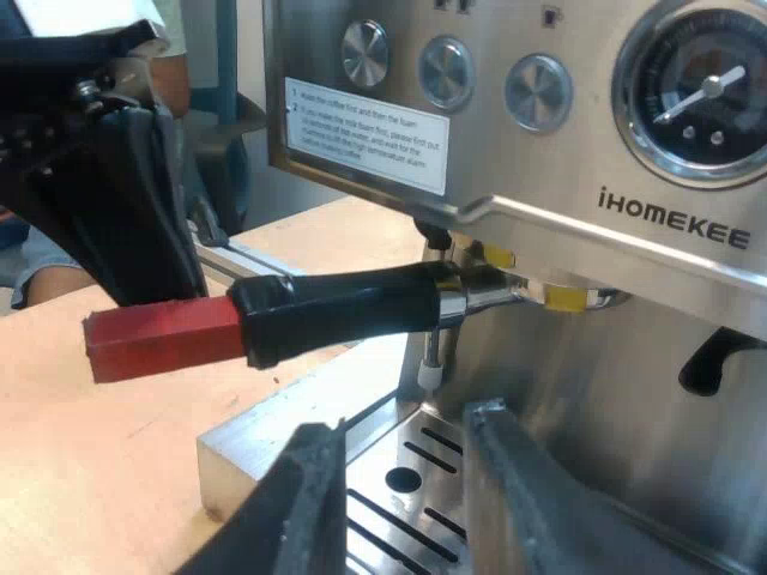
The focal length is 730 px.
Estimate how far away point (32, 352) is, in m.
0.56
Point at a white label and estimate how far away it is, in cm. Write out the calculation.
Location: (396, 143)
Edges: (356, 168), (374, 99)
Span in pixels = sqrt((374 - 356)^2 + (168 - 99)^2) = 71 px
Actual span: about 2.5 cm
Depth = focal length * actual span / span in pixels = 730 * 2.5 / 71 = 25.7 cm
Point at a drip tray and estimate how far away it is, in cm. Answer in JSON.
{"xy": [403, 482], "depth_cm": 37.4}
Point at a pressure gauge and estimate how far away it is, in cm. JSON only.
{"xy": [690, 72], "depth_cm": 17.8}
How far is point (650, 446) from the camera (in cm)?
34.7
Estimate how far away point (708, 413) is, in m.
0.33
